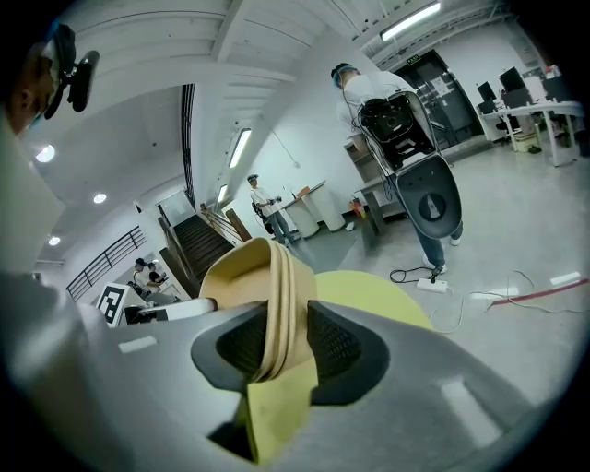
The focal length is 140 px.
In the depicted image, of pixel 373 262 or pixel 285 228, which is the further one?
pixel 285 228

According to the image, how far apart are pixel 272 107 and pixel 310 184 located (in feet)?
5.088

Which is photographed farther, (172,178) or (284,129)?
(172,178)

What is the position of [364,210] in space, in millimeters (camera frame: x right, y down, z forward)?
(963, -328, 1769)

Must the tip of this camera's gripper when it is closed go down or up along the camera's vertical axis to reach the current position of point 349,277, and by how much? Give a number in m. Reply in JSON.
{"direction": "down", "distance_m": 0.079}

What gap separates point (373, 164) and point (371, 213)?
2.103 ft

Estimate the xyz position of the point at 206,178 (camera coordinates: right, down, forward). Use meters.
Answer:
(-2.015, -1.310, 2.816)

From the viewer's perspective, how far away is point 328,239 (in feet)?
6.232

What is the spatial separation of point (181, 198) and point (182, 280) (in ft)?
20.086

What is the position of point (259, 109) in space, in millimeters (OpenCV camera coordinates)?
(-612, -2244, 1963)

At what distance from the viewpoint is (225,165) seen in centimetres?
302.8

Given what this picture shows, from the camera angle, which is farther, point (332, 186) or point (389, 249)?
point (332, 186)

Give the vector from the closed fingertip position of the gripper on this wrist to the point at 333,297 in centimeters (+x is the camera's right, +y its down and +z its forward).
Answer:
(11.8, 12.4, 26.1)

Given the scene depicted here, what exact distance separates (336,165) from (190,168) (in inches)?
145.04

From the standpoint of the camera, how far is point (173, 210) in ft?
18.038

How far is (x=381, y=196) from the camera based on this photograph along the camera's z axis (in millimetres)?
1678

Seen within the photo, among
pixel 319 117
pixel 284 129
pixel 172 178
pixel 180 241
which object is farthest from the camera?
pixel 172 178

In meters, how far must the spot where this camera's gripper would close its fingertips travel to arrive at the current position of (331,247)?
1.579

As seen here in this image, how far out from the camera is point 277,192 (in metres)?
2.996

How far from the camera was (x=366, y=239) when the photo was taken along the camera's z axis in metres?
1.548

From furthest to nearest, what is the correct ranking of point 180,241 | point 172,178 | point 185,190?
point 185,190, point 172,178, point 180,241

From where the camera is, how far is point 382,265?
3.978 feet

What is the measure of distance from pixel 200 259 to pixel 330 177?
322.9cm

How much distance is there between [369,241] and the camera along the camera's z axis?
1.579m

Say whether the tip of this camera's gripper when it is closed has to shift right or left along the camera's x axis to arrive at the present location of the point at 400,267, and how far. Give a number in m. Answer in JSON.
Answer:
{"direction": "right", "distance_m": 0.949}

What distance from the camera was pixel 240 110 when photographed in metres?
1.735

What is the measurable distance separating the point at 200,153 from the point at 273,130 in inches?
53.08
